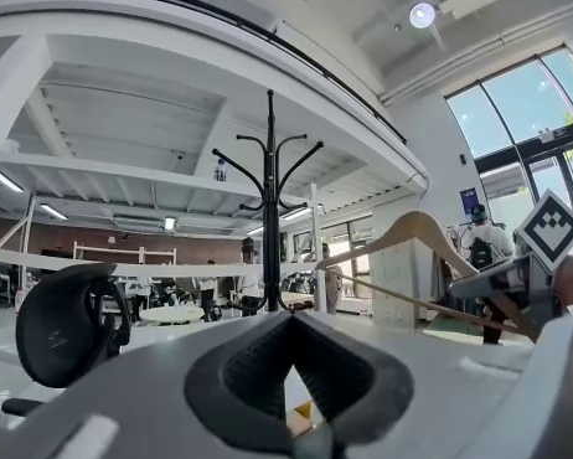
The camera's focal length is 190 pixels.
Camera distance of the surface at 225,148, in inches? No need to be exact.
84 inches
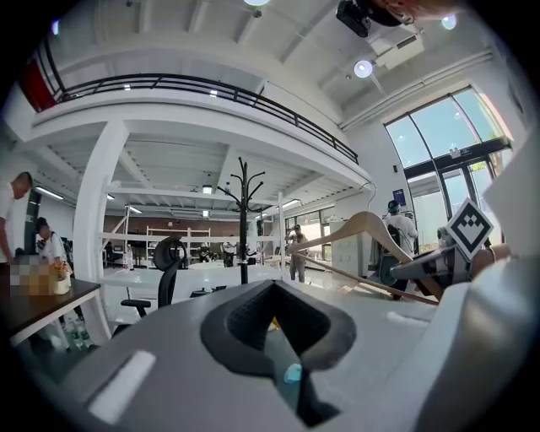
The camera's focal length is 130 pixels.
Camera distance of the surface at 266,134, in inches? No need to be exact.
60 inches
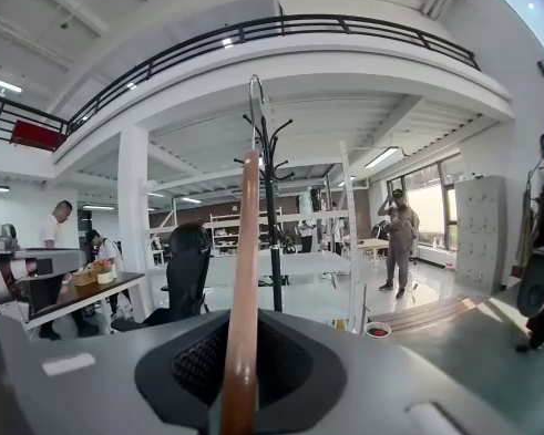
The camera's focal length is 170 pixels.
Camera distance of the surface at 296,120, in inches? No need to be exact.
92 inches
